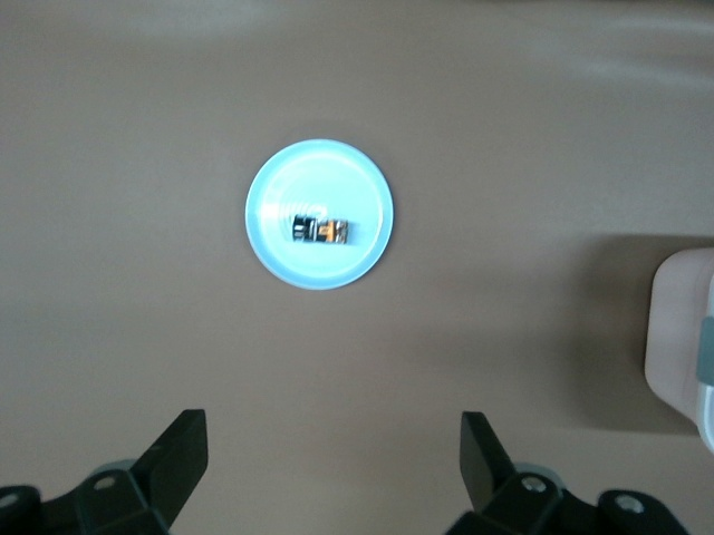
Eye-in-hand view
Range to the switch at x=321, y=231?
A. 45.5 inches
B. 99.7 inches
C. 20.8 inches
C
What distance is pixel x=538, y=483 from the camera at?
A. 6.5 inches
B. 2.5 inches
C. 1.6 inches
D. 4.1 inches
D
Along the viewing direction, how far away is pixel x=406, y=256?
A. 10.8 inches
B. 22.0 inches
B
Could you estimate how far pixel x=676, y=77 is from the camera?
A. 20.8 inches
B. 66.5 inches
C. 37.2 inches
A
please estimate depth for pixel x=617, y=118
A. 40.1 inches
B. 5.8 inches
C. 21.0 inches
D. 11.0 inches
C
